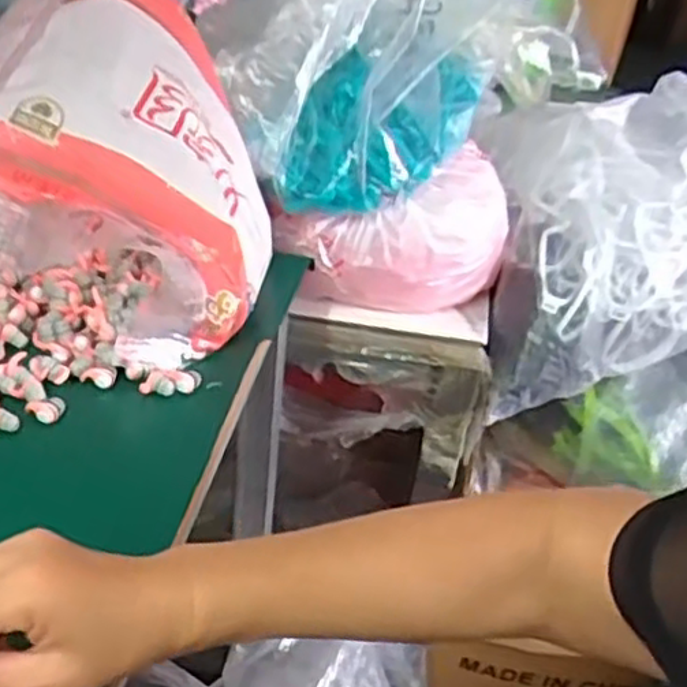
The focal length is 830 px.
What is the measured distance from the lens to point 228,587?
35.9 cm

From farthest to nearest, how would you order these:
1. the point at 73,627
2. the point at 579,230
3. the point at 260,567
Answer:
the point at 579,230, the point at 260,567, the point at 73,627

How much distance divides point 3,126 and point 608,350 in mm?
594

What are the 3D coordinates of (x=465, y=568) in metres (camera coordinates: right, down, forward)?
(0.057, 0.106, 0.386)

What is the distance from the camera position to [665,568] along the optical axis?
33.2 cm

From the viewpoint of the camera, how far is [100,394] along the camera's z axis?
1.847 ft

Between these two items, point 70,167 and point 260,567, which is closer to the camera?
point 260,567

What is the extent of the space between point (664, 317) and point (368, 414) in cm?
30.1

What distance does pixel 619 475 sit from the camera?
89.7 centimetres

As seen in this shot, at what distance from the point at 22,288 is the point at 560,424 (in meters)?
0.59

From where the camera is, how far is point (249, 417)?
872mm

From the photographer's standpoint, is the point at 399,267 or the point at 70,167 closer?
the point at 70,167

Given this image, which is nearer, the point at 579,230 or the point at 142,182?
the point at 142,182

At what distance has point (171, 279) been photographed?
1.808ft

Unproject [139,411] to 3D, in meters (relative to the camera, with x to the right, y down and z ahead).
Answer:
(-0.142, 0.048, 0.571)

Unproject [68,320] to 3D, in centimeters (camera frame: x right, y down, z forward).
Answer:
(-20.3, -1.7, 60.8)

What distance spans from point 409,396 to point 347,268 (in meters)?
0.16

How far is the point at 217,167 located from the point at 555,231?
367 millimetres

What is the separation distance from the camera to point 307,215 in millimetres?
785

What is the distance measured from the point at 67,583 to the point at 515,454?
0.73 meters

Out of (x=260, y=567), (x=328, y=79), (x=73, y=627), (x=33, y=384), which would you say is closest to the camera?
(x=73, y=627)

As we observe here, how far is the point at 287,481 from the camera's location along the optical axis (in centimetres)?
139.1

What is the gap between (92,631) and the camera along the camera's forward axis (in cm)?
31.9
